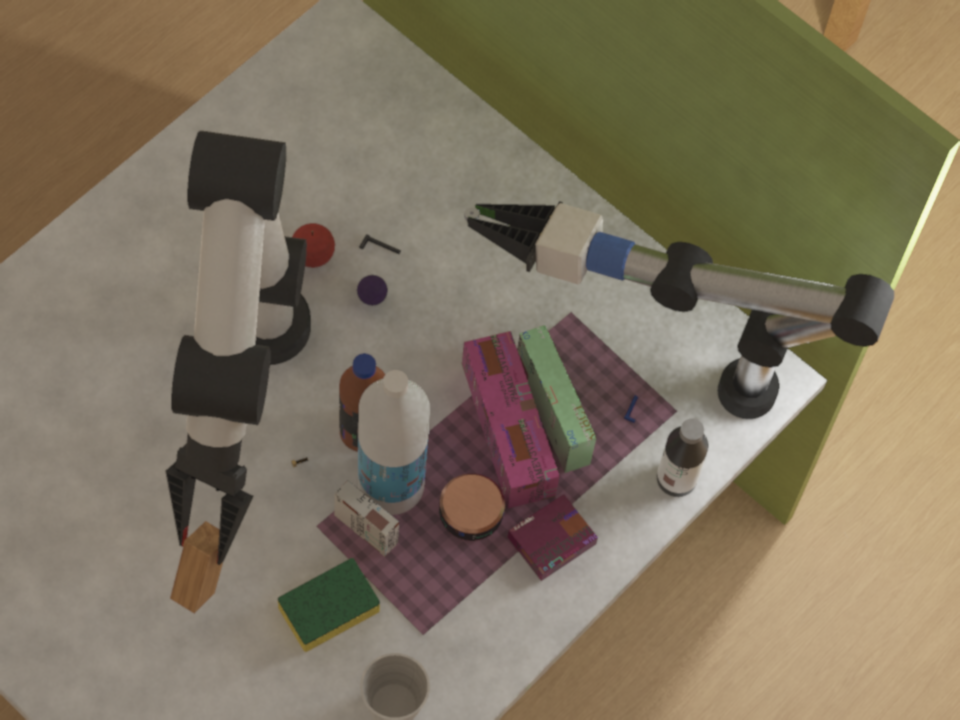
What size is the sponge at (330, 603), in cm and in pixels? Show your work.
Physical size: about 11.5 cm
Opposite edges: (289, 626), (368, 583)
Apparent size = sqrt((368 - 289)^2 + (626 - 583)^2) = 90 px
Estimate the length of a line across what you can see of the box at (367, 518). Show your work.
Physical size: about 10.3 cm
Opposite edges: (335, 492), (396, 542)
Apparent size = sqrt((396 - 335)^2 + (542 - 492)^2) = 79 px
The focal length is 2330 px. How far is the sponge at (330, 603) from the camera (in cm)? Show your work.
Distance = focal length * physical size / apparent size = 2330 * 11.5 / 90 = 297.7 cm
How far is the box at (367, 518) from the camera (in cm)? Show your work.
Distance = focal length * physical size / apparent size = 2330 * 10.3 / 79 = 303.8 cm
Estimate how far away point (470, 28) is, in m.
3.39
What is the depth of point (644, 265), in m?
2.98
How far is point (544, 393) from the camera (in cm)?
307.8
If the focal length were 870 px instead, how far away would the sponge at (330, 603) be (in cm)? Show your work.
Distance = focal length * physical size / apparent size = 870 * 11.5 / 90 = 111.2 cm
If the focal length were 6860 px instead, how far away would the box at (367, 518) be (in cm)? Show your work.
Distance = focal length * physical size / apparent size = 6860 * 10.3 / 79 = 894.4 cm
